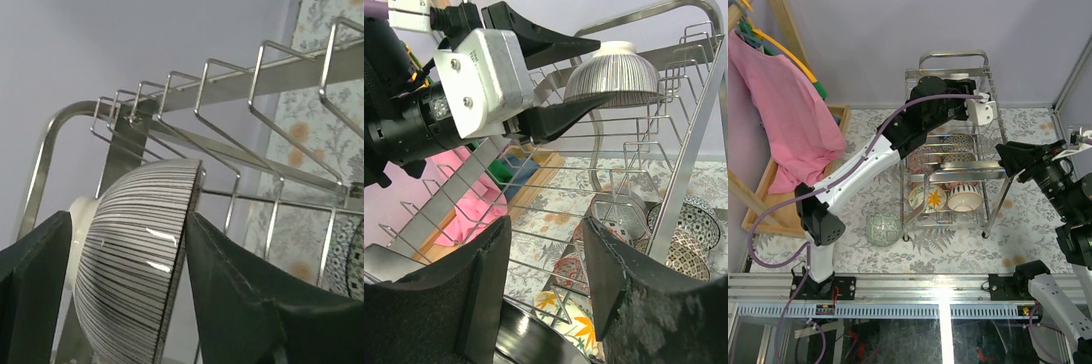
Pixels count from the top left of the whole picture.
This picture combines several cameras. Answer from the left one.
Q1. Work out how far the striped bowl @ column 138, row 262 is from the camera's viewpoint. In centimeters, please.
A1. 13.5 centimetres

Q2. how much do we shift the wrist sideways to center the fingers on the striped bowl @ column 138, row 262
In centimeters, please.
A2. 0.5 centimetres right

